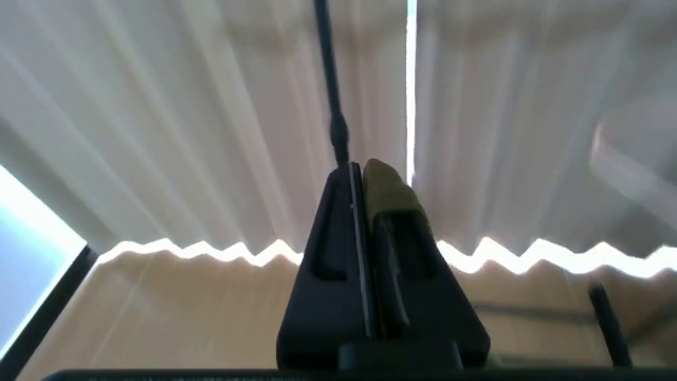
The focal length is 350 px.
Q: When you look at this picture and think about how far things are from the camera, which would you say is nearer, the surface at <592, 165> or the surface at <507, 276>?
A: the surface at <592, 165>
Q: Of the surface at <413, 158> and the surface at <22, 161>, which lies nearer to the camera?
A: the surface at <413, 158>
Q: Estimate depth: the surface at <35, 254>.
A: 1249 millimetres
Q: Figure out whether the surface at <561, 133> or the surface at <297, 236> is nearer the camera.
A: the surface at <561, 133>
